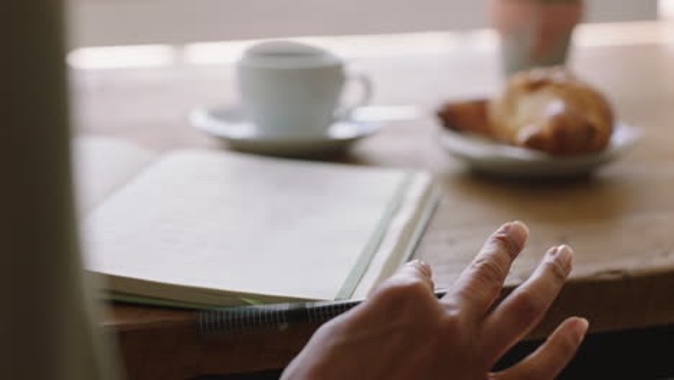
### Before the grasp: does the white coffee cup at [294, 88] fit within a 0.2 metres grip aperture? Return JSON.
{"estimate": true}

### Can you estimate how long the white saucer at [532, 159] is? Measure in m. Return JSON.
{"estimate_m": 0.139}

### What is the length of the white coffee cup at [294, 88] at its widest or tallest, whichever is longer? Measure in m. Return JSON.
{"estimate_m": 0.104}

### How far does the camera sit from the white saucer at [532, 159]? Measure in m. Return JSON.
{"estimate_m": 1.052}

### How far is it from the open notebook at [242, 225] over to the white saucer at [532, 159]? Measure in m. Return JSON.
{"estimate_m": 0.248}

